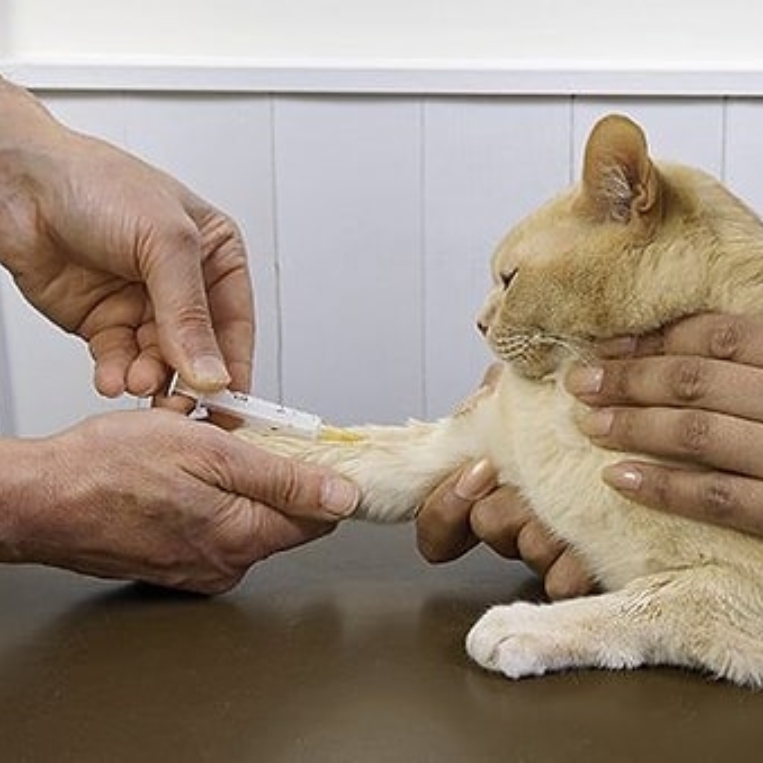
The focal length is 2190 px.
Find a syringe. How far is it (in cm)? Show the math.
Pixel: (253, 410)
Endpoints: (169, 386), (322, 428)
Size in the image = sqrt((322 - 169)^2 + (428 - 386)^2) = 159 px
Physical size ≈ 5.8 cm
Depth = focal length * physical size / size in the image = 2190 * 5.8 / 159 = 79.9 cm
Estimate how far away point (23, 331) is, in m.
1.165
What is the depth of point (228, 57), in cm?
111.9
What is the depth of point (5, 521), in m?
0.695
